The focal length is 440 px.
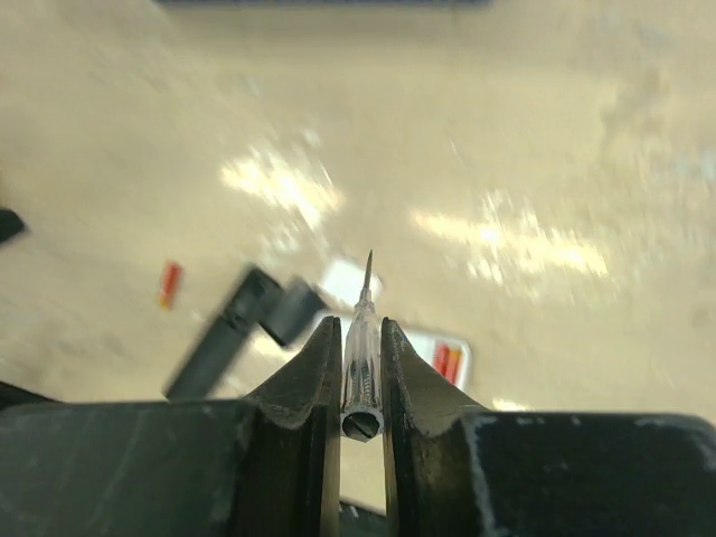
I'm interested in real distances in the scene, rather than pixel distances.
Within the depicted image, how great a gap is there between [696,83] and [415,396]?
16.06 inches

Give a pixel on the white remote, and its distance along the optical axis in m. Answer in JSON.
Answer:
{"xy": [442, 356], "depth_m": 0.365}

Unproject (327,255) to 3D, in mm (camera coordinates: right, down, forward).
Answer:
(-36, -18, 397)

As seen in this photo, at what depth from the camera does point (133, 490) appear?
0.031 meters

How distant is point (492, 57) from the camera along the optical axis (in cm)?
37.5

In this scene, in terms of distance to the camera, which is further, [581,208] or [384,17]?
[384,17]

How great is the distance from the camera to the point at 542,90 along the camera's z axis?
36.8 centimetres

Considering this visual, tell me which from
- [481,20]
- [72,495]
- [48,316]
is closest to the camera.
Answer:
[72,495]

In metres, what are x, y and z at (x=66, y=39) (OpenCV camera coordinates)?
(-0.310, -0.243, 0.449)

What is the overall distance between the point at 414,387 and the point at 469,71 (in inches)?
14.23

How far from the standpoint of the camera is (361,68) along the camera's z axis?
0.395 metres

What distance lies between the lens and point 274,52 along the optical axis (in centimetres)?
40.9

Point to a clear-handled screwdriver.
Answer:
[360,359]

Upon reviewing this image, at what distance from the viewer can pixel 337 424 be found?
100 millimetres

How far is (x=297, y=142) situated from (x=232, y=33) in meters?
0.128

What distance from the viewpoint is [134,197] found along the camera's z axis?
432 millimetres

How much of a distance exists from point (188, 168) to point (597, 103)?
0.370 m

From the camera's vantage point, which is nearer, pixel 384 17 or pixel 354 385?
pixel 354 385

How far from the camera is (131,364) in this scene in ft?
1.407
